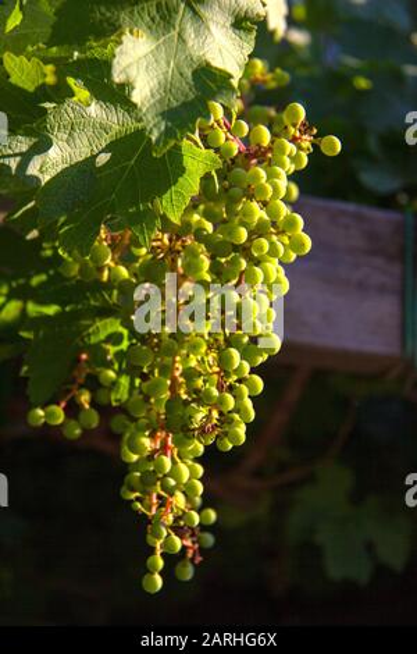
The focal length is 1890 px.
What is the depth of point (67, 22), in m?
0.731
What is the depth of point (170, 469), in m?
0.790
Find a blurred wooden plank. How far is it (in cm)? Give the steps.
Position in the image: (346, 288)
Edges: (339, 368), (355, 205)
Size in the image = √((355 - 339)² + (368 - 205)²) = 164 px
Actual size ≈ 9.7 cm
Depth = focal length · actual size / size in the image = 1890 · 9.7 / 164 = 111.8 cm
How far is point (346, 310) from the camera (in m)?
1.121
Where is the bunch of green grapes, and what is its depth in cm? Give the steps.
Position in the image: (195, 361)
Edges: (145, 586), (253, 64)
Size in the image = √((253 - 145)² + (586 - 64)²) = 533 px
Actual size ≈ 22.1 cm
Depth = focal length · actual size / size in the image = 1890 · 22.1 / 533 = 78.4 cm
